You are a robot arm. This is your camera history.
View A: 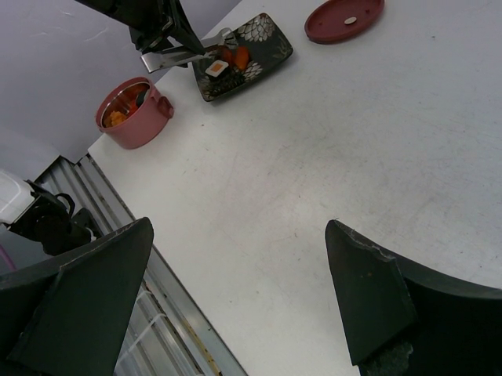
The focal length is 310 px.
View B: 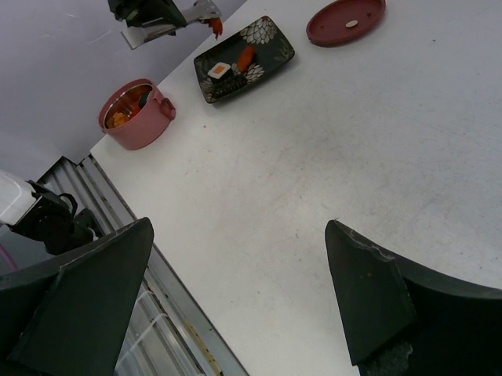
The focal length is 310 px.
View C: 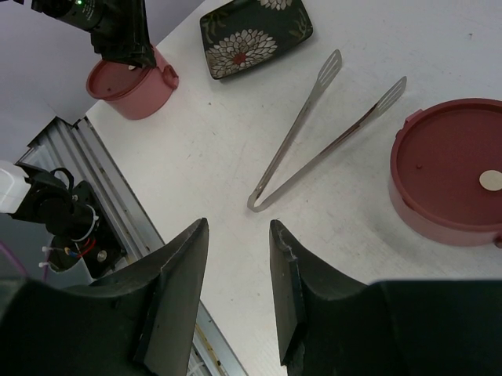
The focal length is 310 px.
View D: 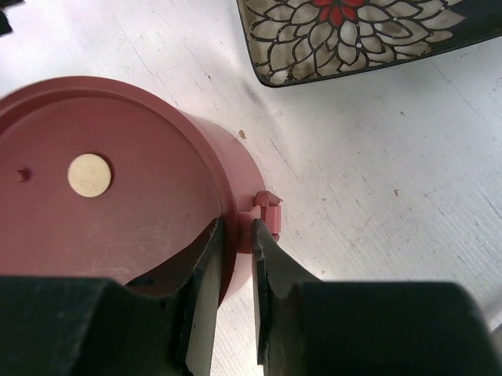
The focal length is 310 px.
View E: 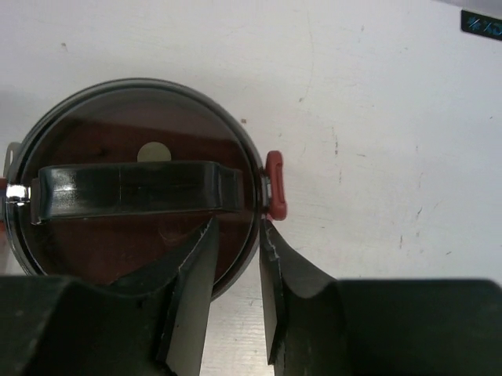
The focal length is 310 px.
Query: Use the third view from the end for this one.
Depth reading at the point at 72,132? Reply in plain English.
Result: About 704 mm.
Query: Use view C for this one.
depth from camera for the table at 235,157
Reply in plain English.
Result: It's roughly 495 mm from the lens.
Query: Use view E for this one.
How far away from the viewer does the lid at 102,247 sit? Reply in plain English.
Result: Estimated at 167 mm.
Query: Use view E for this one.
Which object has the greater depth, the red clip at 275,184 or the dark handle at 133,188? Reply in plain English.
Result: The red clip, I'd say.
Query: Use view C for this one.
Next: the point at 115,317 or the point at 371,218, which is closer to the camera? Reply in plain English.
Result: It looks like the point at 115,317 is nearer.
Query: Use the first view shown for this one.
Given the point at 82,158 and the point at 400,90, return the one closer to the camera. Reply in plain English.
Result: The point at 400,90 is the nearer one.
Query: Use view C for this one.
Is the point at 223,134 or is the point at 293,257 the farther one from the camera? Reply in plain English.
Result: The point at 223,134 is further.
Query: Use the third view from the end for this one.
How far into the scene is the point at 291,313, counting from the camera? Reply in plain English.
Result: 79 mm from the camera.
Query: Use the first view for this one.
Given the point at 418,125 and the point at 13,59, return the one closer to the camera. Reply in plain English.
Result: Going with the point at 418,125.
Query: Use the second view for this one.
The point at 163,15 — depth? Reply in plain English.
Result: Somewhere near 455 mm.
